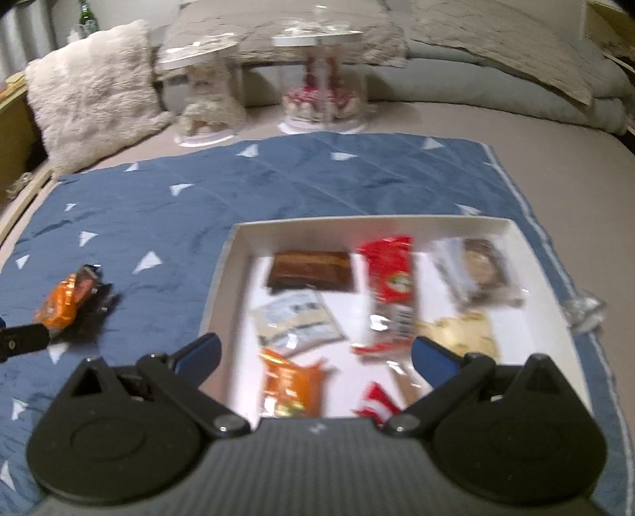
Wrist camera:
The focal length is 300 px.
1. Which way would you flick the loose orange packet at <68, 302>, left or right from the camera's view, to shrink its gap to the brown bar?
right
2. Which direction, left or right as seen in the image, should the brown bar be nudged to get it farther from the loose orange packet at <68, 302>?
right
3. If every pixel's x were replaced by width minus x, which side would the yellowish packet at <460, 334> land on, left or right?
left
